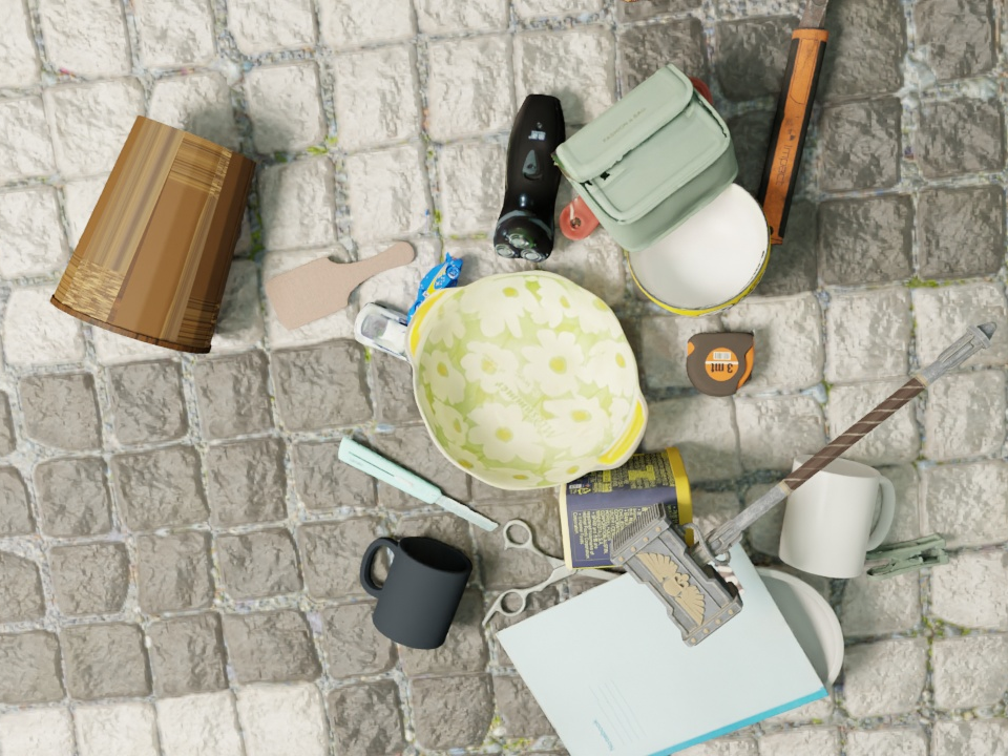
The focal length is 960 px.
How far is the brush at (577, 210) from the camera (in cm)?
83.2
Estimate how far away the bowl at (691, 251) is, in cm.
81.8
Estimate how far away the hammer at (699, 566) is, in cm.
72.0
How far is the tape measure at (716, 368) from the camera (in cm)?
85.8
